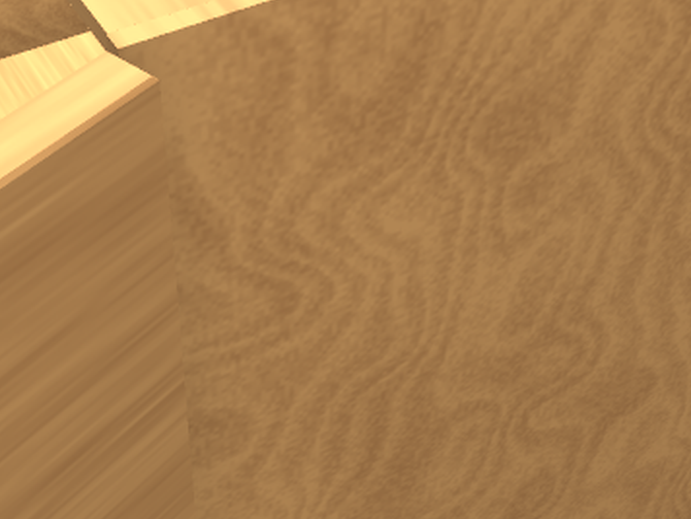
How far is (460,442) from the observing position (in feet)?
1.36

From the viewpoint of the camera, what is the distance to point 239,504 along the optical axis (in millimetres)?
373

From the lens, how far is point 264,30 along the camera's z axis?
0.27m

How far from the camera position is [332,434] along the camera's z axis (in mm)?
375

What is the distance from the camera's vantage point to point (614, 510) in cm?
50.8

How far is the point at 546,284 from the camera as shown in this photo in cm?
38.3

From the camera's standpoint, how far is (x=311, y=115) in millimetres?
290
